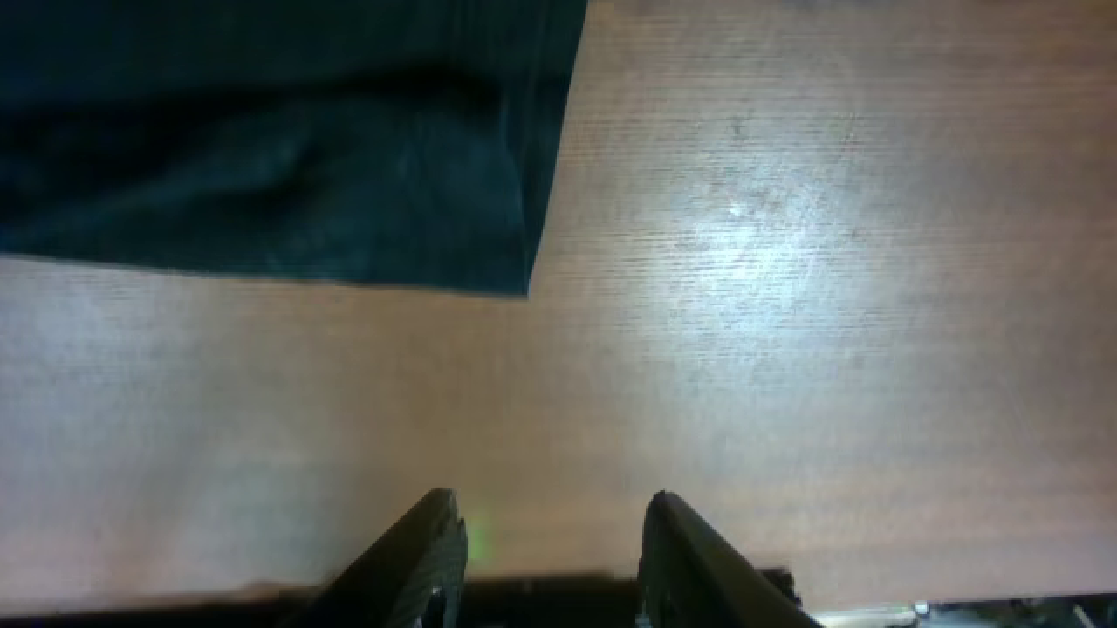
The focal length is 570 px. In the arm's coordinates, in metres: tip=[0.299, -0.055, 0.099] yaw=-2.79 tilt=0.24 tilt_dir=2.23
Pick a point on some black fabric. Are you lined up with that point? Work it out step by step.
Black fabric: at (273, 138)
Where the gripper would land: (530, 214)
Offset right in the picture ≈ -0.070 m
Offset up in the picture ≈ 0.029 m
Picture right, in the arm's axes = (cos(yaw), sin(yaw)) = (cos(-2.79), sin(-2.79)) = (-0.939, -0.344)
Picture up, in the arm's axes = (-sin(yaw), cos(yaw)) = (0.344, -0.939)
Move = offset right * picture right + offset up * picture up = -0.070 * (-0.939, -0.344) + 0.029 * (0.344, -0.939) = (0.076, -0.003) m
Goal = tip + move = (0.299, -0.055) + (0.076, -0.003) = (0.375, -0.058) m
Length of the move = sqrt(0.076^2 + (-0.003)^2) = 0.076 m
Lined up (within 0.02 m)? 0.076 >= 0.02, so no
